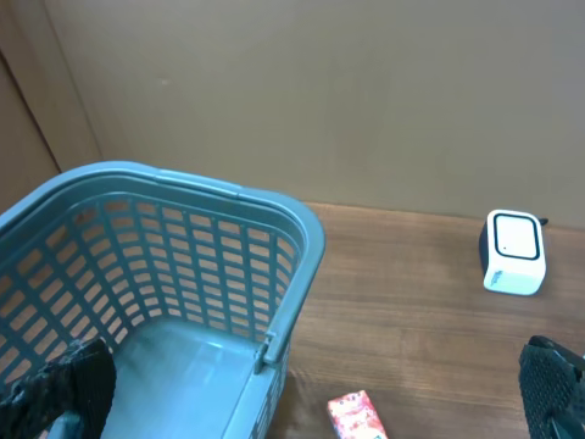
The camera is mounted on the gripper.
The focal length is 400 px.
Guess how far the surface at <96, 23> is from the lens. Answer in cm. I'd estimate 68.2 cm.
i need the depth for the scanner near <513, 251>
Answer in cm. About 61.8 cm.
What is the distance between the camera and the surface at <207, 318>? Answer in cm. 59.0 cm, roughly.
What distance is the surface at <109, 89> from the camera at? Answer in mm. Its depth is about 766 mm.
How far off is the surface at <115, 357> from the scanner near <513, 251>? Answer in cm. Approximately 63.3 cm.
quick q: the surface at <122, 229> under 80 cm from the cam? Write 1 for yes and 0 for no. 1
